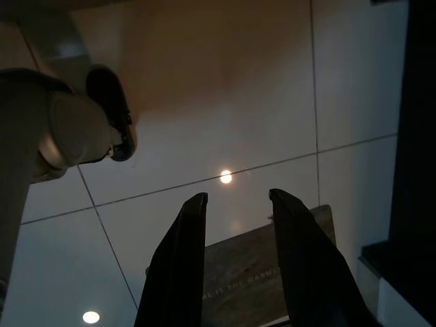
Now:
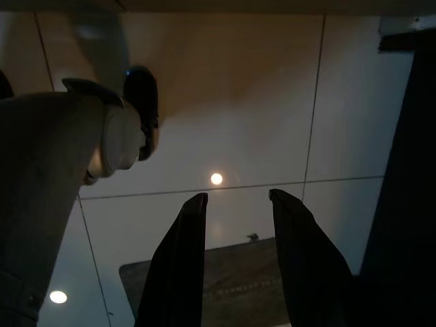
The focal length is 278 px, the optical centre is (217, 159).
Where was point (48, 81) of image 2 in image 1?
hidden
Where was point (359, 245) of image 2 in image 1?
[383, 210]
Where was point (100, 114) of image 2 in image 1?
moved
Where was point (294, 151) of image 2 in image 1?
[301, 123]
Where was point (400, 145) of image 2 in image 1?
[410, 98]
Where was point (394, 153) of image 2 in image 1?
[404, 108]
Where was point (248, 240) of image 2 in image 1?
[270, 222]
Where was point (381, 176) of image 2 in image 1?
[395, 134]
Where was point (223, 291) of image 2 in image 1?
[253, 279]
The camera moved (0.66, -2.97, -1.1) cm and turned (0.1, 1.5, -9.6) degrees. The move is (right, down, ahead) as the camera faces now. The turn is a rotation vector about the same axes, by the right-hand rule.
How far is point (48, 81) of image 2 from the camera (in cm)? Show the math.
Match in image 1: hidden, so can't triangulate
Depth by eye ≈ 51.8 cm
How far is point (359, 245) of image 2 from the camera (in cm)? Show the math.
Match in image 1: (383, 210)
Lens distortion: small
Without the rotation = (383, 210) rotated by (-0.1, -1.5, 9.6) degrees = (363, 236)
Shift in y = 236 - 245 = -9 px, too small to triangulate
Depth by eye ≈ 74.2 cm
